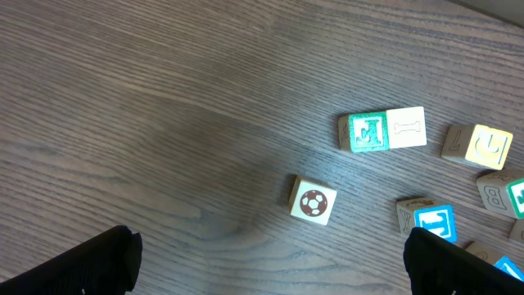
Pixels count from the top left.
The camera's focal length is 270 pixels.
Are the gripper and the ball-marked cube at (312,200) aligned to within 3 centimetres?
nope
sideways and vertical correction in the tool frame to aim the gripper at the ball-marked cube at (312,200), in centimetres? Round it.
right by 4 centimetres; down by 6 centimetres
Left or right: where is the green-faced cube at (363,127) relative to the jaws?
right
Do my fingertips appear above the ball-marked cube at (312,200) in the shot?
nope
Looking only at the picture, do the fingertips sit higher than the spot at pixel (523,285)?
yep
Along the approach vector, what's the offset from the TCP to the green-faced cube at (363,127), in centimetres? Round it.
12 centimetres
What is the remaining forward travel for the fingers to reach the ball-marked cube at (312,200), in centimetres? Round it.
10 centimetres
